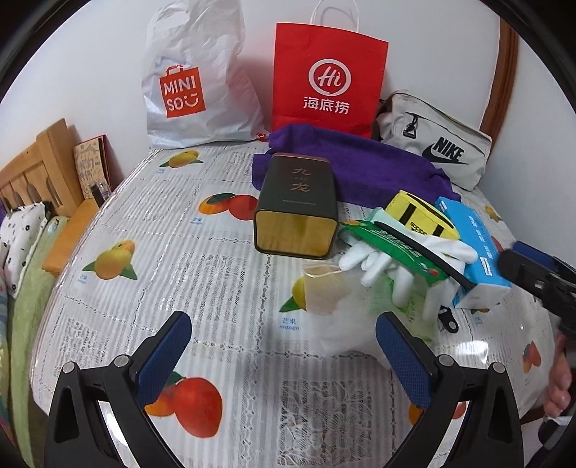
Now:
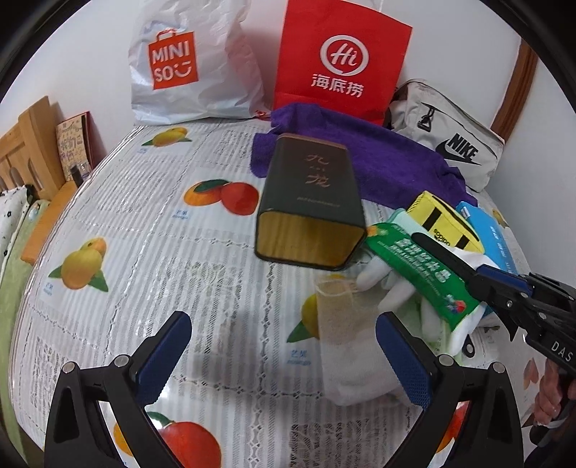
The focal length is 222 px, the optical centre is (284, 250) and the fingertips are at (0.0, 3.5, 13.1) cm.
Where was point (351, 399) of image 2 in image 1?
[335, 360]
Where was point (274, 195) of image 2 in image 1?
[265, 199]
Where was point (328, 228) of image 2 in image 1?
[312, 225]
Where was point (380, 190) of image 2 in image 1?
[361, 194]
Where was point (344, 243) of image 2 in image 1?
[326, 236]
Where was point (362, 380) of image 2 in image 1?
[344, 344]
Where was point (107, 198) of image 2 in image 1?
[133, 210]
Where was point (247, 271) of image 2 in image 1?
[249, 261]
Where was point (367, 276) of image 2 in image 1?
[347, 259]
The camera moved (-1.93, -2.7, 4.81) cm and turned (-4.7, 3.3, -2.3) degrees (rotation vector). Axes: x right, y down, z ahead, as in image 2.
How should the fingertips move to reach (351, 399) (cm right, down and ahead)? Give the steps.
Same point in image 1: (335, 360)
Lens distortion: too large to triangulate
Estimated depth ~ 12.0 cm
Right of the camera ~ 4.5 cm
Down from the camera ~ 10.1 cm
Offset = (right, down, depth) - fingertips = (4.5, 10.1, 12.0) - (0.0, 3.5, 13.1) = (4.5, 6.6, -1.1) cm
Would the fingertips close on that exact spot? no
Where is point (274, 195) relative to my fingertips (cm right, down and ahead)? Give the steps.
Same point in image 1: (265, 199)
Lens distortion: small
Corrected for the turn = (265, 199) rotated by (4.7, -3.3, 2.3) degrees = (254, 178)
Disparity in x = 254 - 274 = -20 px
Pixels from centre = 254 - 284 = -30 px
Depth = (focal length * move right - pixels from centre * move ahead) / disparity = (222 * (-1.93) - (-30) * 4.81) / (-20) = (-428.46 - (-144.3)) / (-20) = -284.16 / (-20) = 14.2 cm
Right of the camera = (x - centre x) * depth / focal length = (274 - 284) * 14.2 / 222 = -0.6 cm
Down from the camera = (y - centre y) * depth / focal length = (195 - 250) * 14.2 / 222 = -3.5 cm
Offset = (right, down, depth) - fingertips = (-0.6, -3.5, 14.2) - (0.0, 3.5, 13.1) = (-0.6, -7.0, 1.1) cm
Would the fingertips close on that exact spot? no
